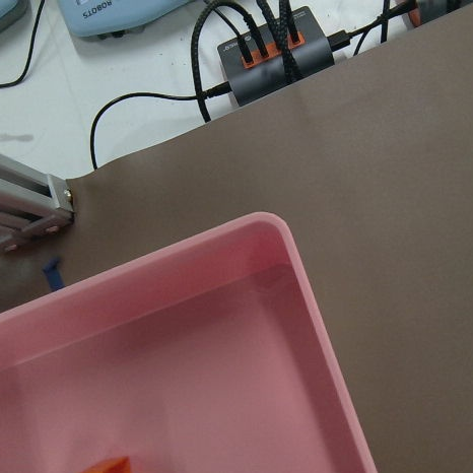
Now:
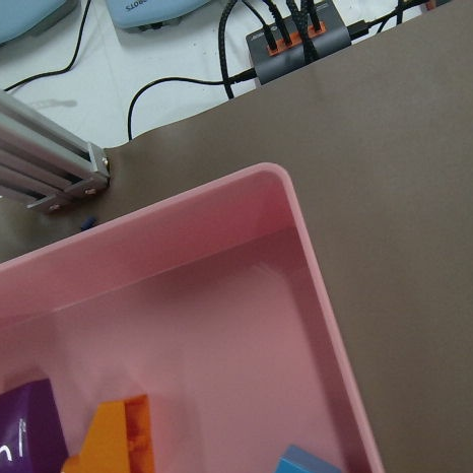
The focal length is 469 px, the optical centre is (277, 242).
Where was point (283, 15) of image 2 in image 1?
[258, 24]
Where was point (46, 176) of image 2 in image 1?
[0, 217]
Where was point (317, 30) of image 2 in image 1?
[295, 42]
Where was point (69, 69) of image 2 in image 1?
[20, 81]
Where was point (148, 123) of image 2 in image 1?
[113, 140]
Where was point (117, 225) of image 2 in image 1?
[90, 286]
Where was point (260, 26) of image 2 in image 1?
[232, 36]
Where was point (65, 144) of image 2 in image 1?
[21, 180]
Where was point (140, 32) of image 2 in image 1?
[100, 41]
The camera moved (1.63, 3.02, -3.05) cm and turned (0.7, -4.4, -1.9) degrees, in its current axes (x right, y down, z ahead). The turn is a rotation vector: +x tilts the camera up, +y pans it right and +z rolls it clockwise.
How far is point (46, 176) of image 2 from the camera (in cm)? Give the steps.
Match in image 1: (0, 217)
Lens distortion: small
Corrected for the turn = (0, 217) rotated by (-0.7, 4.4, 1.9) degrees = (48, 215)
Disparity in y = 215 - 176 = 39 px
Pixels from centre = 215 - 242 = -27 px
Depth = (focal length * move down - pixels from centre * move ahead) / disparity = (469 * 3.02 - (-27) * (-3.05)) / 39 = (1416.38 - 82.35) / 39 = 1334.03 / 39 = 34.2 cm
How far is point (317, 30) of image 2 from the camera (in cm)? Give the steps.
Match in image 1: (295, 42)
Lens distortion: small
Corrected for the turn = (295, 42) rotated by (-0.7, 4.4, 1.9) degrees = (338, 49)
Disparity in x = 338 - 317 = 21 px
Pixels from centre = 338 - 277 = 61 px
Depth = (focal length * move right - pixels from centre * move ahead) / disparity = (469 * 1.63 - 61 * (-3.05)) / 21 = (764.47 - (-186.05)) / 21 = 950.52 / 21 = 45.3 cm
